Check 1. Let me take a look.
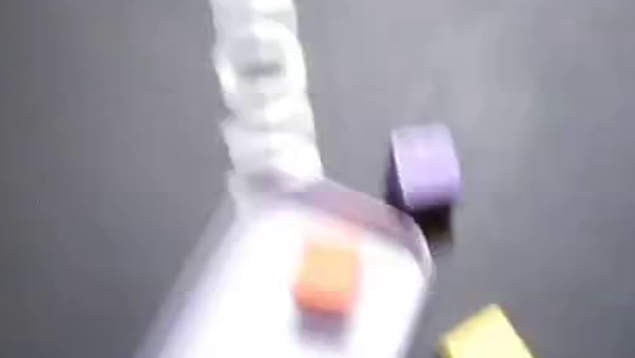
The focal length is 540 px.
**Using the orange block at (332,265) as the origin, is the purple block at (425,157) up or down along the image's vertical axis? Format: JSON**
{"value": "up"}

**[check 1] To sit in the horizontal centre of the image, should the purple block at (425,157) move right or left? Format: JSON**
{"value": "left"}

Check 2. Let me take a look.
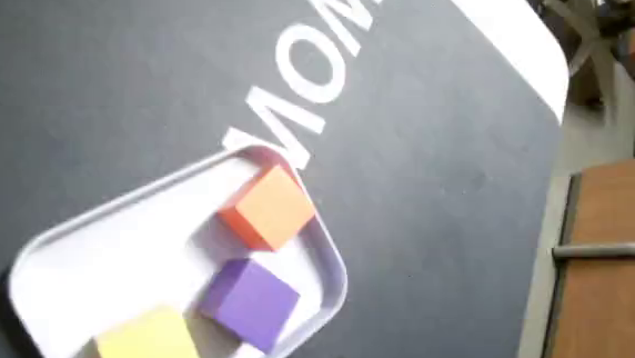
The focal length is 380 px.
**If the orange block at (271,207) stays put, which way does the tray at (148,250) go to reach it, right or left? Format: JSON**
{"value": "right"}

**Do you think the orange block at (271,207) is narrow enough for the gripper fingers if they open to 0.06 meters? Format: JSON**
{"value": true}

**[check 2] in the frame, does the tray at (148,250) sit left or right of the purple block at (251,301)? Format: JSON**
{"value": "left"}

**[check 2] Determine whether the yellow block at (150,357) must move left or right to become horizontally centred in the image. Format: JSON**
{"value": "right"}

